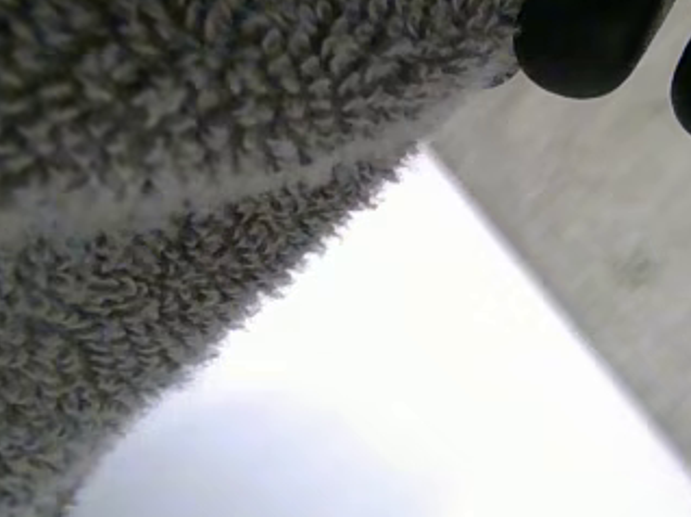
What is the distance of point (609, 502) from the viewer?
568mm

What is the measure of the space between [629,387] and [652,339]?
0.141 feet

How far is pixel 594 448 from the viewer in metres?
0.592

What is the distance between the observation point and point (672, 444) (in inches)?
24.94

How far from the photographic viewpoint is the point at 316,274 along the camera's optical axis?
21.80 inches

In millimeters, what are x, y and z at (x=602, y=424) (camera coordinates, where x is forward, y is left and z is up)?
(612, -184, -119)

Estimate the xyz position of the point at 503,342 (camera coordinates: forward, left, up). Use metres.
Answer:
(0.610, -0.112, -0.059)

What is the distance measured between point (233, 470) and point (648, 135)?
0.369 m

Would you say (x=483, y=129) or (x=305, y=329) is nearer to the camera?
(x=305, y=329)

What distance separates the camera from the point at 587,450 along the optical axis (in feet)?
1.931

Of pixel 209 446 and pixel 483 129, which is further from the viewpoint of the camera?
pixel 483 129

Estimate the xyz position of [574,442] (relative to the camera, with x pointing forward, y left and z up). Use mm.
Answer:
(587, -157, -125)

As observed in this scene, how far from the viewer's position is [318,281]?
1.807ft

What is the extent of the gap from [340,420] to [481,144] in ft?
0.938

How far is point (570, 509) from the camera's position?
1.804ft

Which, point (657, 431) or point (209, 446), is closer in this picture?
point (209, 446)

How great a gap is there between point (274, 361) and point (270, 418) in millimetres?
34

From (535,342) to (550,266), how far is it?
7.2 cm

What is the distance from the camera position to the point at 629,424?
625mm

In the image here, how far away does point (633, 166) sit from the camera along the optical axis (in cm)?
61.4

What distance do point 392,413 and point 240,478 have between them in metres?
0.107
